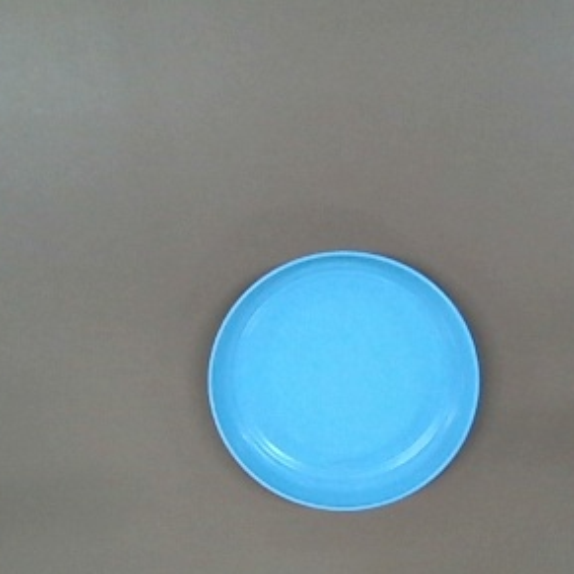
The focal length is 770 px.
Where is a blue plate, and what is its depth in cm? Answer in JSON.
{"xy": [346, 365], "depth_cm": 56.9}
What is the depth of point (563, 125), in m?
0.532
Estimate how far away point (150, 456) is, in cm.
59.8
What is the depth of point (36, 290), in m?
0.568
